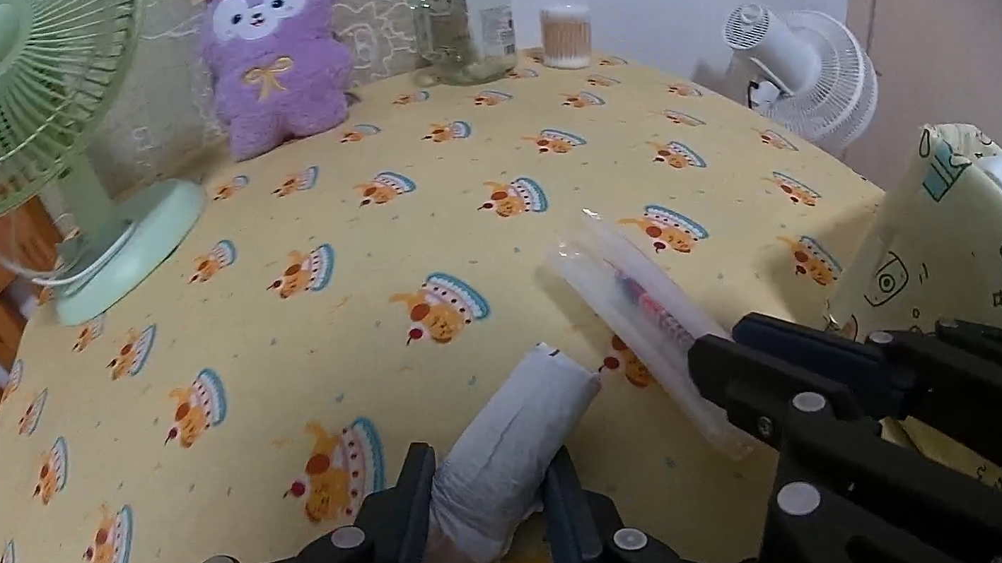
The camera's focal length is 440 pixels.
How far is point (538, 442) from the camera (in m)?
0.111
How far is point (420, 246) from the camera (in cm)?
20.7
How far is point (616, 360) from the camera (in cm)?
15.2
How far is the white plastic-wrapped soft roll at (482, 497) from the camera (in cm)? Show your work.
Real size ≈ 2.6 cm
Edge pixels: (438, 469), (520, 521)
Size in the image = √((520 − 438)² + (521 − 469)²) = 97 px
Depth = focal length × real size / size in the image = 440 × 2.6 / 97 = 11.8 cm
